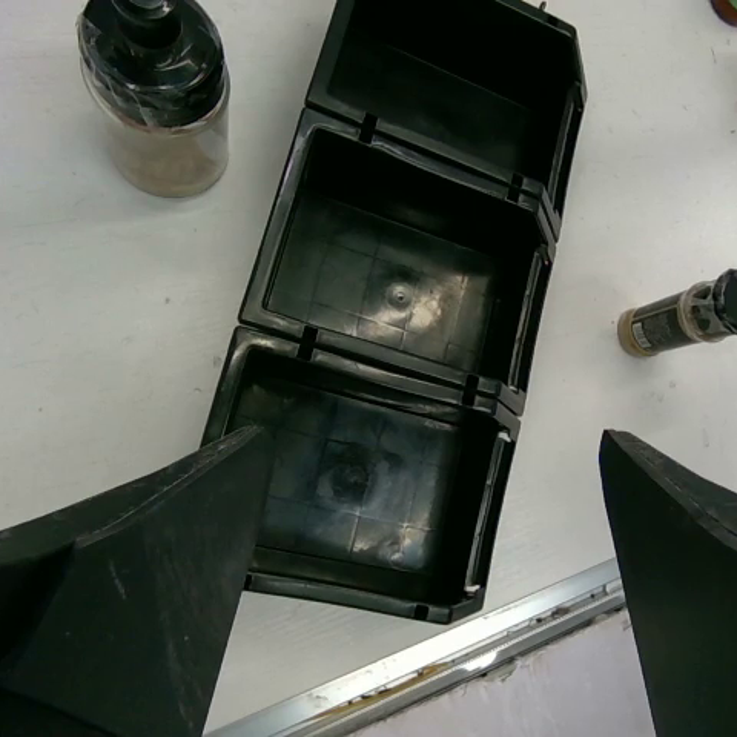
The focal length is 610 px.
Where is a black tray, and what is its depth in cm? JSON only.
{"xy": [383, 510], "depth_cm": 38.0}
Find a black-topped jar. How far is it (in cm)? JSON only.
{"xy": [154, 69], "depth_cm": 25.6}
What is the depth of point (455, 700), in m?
0.384
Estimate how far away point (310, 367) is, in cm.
30.4
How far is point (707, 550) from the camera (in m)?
0.085
